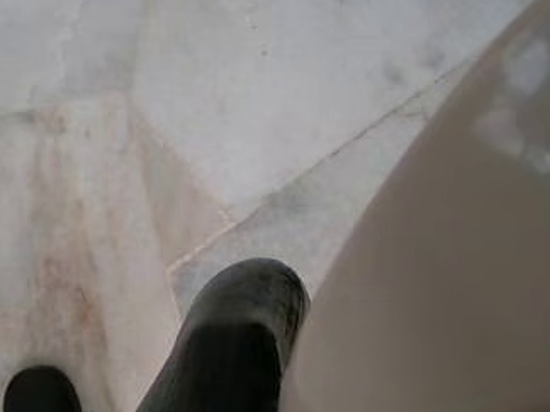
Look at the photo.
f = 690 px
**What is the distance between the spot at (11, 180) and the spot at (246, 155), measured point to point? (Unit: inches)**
about 9.3 inches

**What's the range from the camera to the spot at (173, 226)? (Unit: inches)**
about 27.0 inches

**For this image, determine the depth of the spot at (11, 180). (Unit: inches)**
about 26.1 inches

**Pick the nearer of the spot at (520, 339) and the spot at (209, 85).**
the spot at (520, 339)

